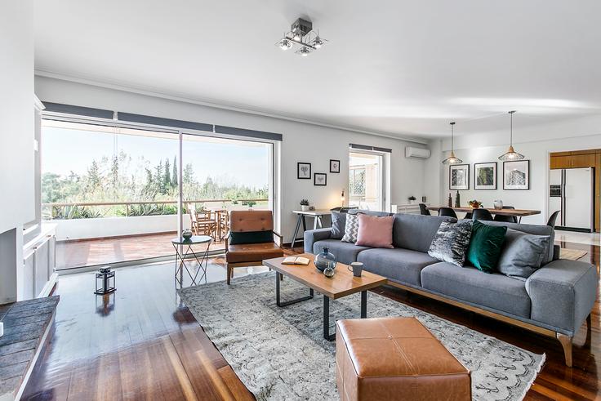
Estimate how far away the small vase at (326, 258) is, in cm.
255.1
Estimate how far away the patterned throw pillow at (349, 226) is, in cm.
391.8
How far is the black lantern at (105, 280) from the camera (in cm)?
327.7
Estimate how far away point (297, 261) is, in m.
2.92
